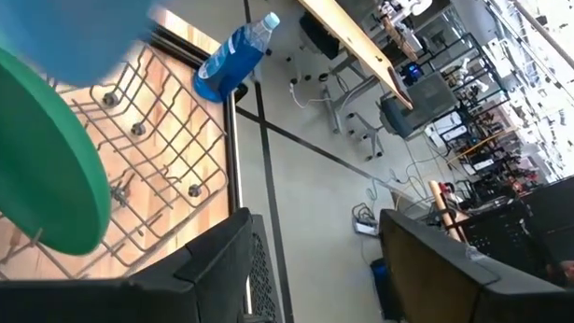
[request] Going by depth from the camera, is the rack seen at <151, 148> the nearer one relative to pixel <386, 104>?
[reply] yes
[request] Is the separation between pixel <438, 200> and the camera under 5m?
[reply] yes
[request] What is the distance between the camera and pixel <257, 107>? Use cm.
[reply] around 243.4cm
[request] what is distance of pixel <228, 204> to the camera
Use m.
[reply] around 0.696m
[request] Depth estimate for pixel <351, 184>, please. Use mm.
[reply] around 2999mm
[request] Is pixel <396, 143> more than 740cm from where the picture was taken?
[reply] no
